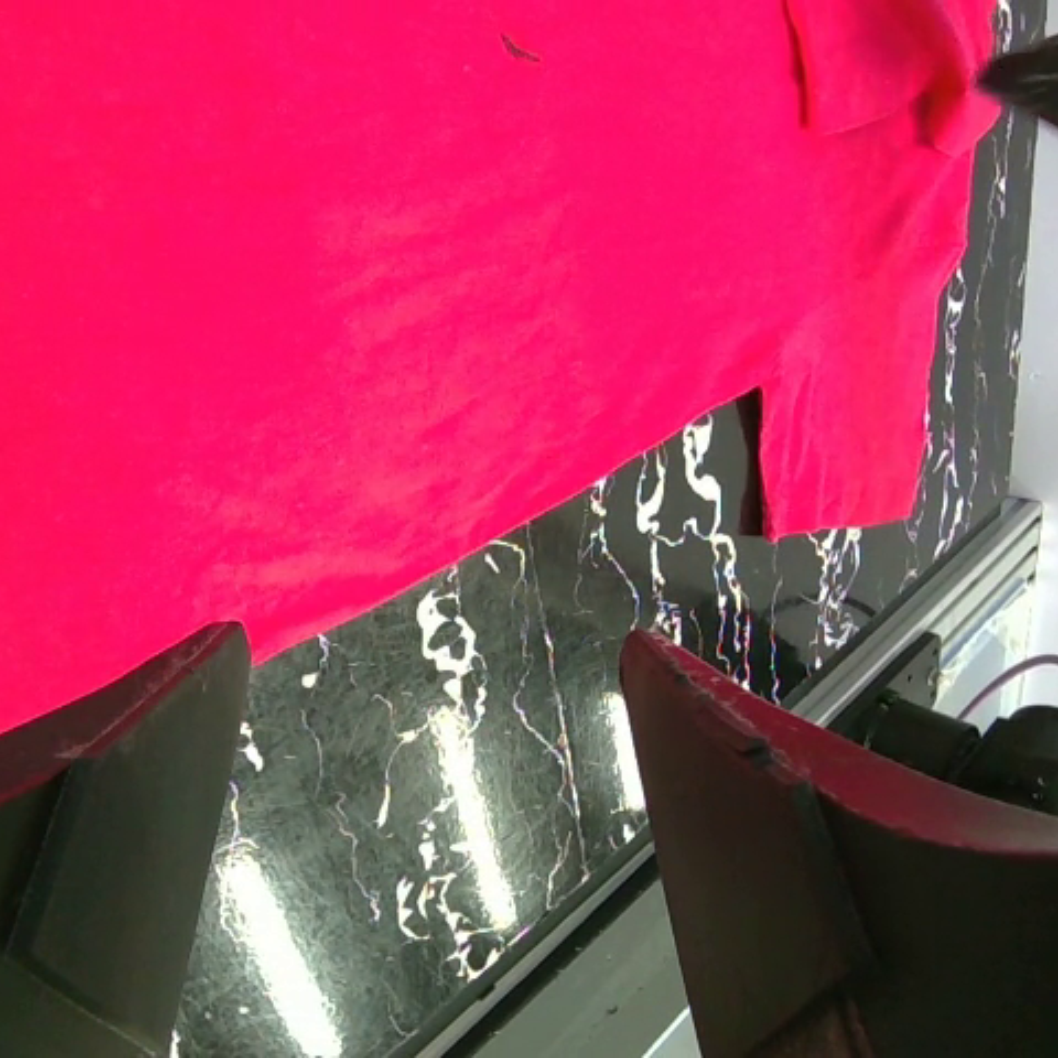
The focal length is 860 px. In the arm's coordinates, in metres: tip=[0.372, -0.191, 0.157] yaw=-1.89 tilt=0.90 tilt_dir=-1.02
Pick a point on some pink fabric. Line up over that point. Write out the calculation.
Pink fabric: at (168, 318)
Going straight down, the gripper lands at: (138, 514)
Gap right in the picture ~ 0.012 m
Gap up in the picture ~ 0.058 m
Picture right, in the arm's axes = (cos(yaw), sin(yaw)) = (cos(-1.89), sin(-1.89)) = (-0.314, -0.949)
Picture up, in the arm's axes = (-sin(yaw), cos(yaw)) = (0.949, -0.314)
Move = gap right * picture right + gap up * picture up = 0.012 * (-0.314, -0.949) + 0.058 * (0.949, -0.314) = (0.051, -0.030) m
Goal = tip + move = (0.372, -0.191) + (0.051, -0.030) = (0.423, -0.221) m
Length of the move = sqrt(0.051**2 + (-0.030)**2) = 0.059 m
Lined up already (within 0.02 m)? 0.059 >= 0.02, so no
